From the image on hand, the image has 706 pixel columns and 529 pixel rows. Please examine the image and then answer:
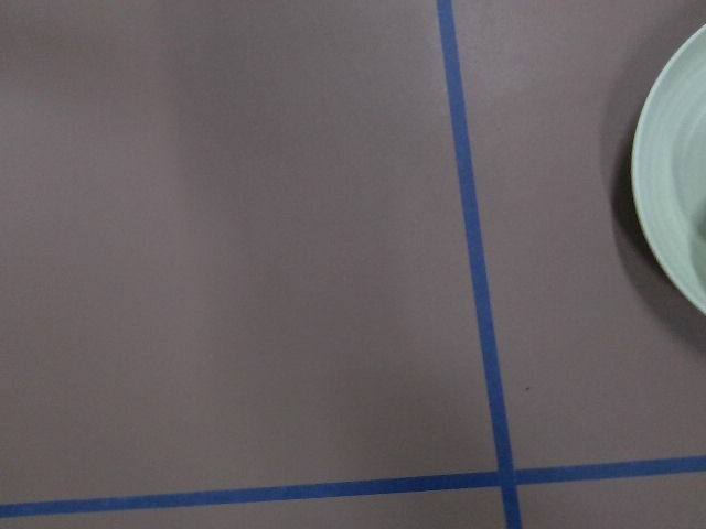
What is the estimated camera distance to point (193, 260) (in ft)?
1.22

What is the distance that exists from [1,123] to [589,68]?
0.44m

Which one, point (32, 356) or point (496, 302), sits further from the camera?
point (32, 356)

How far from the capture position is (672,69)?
0.990ft

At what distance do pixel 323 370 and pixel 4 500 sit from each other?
10.60 inches

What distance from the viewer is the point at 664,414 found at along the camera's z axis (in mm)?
324

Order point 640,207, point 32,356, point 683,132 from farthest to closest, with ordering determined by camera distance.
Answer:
point 32,356, point 683,132, point 640,207

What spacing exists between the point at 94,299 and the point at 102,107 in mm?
145

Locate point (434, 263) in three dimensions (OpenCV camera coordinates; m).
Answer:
(0.055, 0.001, 0.347)

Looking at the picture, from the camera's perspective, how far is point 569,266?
334 millimetres

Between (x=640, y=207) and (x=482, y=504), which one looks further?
(x=482, y=504)

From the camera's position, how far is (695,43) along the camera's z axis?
0.30 meters

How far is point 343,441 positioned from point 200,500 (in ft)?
0.37

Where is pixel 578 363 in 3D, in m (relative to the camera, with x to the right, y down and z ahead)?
(0.147, 0.066, 0.332)

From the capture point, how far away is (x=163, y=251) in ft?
1.23

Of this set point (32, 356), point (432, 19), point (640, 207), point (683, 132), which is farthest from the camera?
point (32, 356)

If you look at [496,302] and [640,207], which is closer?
[640,207]

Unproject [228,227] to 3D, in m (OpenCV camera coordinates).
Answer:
(-0.090, -0.025, 0.368)

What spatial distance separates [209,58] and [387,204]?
17.1 centimetres

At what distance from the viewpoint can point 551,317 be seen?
0.34 m

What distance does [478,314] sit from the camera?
1.122ft

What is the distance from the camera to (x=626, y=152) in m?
0.33

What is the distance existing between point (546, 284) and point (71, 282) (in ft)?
1.13
